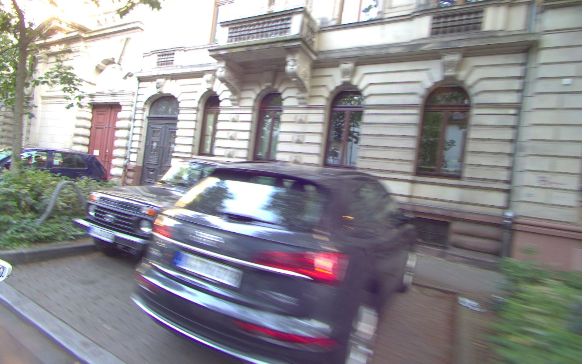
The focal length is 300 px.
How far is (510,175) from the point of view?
6.48 metres

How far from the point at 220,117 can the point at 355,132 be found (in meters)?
5.79

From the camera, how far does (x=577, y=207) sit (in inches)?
229

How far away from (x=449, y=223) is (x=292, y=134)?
190 inches

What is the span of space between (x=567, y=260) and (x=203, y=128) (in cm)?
1086

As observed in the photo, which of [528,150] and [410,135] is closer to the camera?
[528,150]

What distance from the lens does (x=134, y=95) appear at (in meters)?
12.8

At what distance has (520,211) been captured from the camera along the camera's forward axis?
20.3ft

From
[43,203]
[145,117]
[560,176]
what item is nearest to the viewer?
[43,203]

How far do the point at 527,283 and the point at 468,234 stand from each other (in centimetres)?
313

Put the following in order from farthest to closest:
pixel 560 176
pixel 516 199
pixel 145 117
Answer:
pixel 145 117, pixel 516 199, pixel 560 176

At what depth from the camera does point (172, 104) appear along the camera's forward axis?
45.4 feet

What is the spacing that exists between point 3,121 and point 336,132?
21.1 meters

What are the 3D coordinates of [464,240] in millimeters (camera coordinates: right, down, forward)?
(3854, 1082, 6689)

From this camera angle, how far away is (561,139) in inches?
234

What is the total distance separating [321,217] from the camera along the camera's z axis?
77.2 inches

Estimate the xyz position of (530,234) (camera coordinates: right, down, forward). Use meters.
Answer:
(4.83, 0.87, 6.07)

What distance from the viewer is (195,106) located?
11.0 meters

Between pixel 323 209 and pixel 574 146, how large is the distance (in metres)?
6.58

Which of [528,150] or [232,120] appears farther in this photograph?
[232,120]

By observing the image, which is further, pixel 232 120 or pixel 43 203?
pixel 232 120

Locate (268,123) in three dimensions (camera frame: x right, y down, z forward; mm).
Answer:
(-816, -2215, 10357)

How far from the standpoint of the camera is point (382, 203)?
3.19 meters
